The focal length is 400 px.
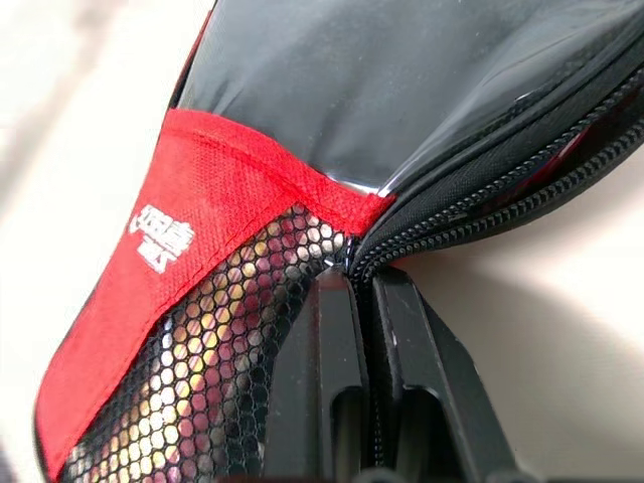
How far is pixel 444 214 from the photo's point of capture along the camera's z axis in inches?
3.12

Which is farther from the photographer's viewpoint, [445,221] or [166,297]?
[166,297]

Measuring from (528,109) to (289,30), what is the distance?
0.286ft

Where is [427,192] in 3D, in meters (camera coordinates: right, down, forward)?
(0.023, -0.010, 0.081)

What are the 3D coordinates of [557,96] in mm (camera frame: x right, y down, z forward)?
(44, -27, 72)

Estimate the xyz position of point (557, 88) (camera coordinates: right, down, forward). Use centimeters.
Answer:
(4.5, -2.8, 7.3)

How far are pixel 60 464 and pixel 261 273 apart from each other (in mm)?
91

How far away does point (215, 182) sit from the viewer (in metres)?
0.12

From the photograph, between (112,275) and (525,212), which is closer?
(525,212)

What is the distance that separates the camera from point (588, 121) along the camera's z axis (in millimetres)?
72

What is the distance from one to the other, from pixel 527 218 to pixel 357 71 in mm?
64

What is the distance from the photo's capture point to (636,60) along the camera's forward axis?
0.07 metres

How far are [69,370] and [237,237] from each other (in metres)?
0.09

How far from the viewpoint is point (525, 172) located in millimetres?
75

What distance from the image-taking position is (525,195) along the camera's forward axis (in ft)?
0.25

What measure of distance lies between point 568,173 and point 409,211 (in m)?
0.03

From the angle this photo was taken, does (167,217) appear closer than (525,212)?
No

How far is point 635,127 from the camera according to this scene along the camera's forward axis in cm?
7.1

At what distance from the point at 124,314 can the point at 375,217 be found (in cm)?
8.6

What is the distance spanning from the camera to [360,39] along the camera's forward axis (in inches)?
4.55

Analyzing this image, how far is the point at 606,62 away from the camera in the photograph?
0.233 ft
